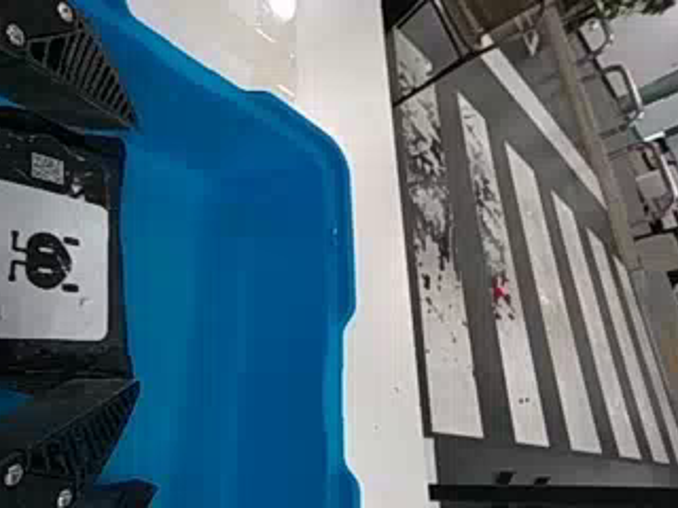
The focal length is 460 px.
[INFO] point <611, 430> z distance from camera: 3.340 m
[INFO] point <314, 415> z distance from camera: 0.240 m
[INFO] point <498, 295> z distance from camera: 2.636 m
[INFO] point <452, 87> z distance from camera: 3.149 m
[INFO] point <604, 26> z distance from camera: 6.306 m
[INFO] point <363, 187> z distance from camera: 0.462 m
